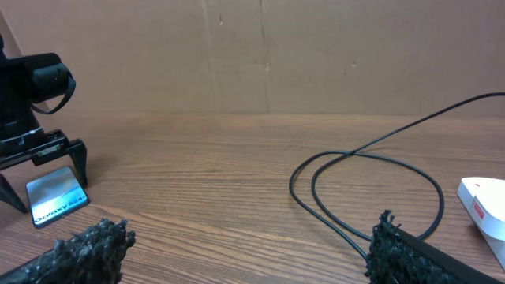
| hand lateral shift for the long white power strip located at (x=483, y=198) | 244 millimeters right |
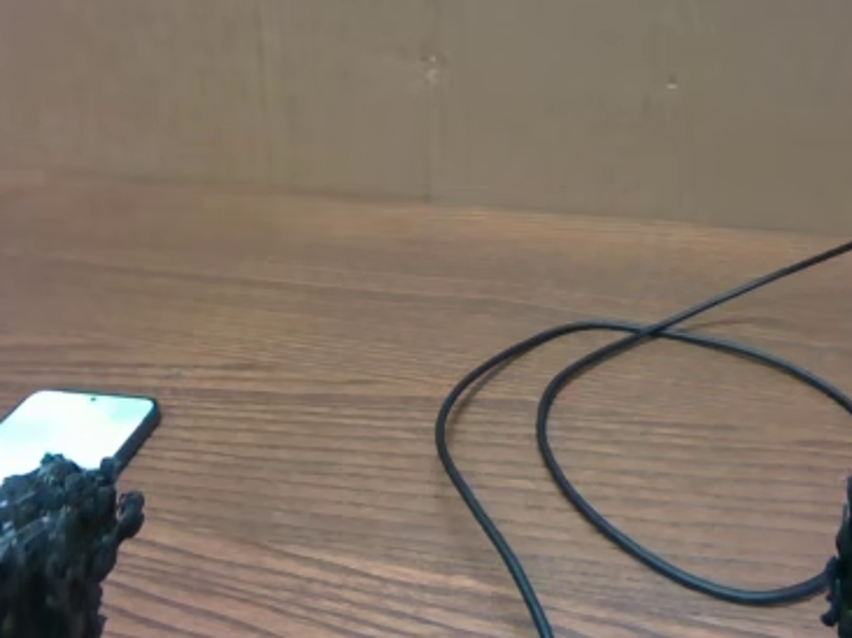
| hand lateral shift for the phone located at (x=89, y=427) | 200 millimeters left |
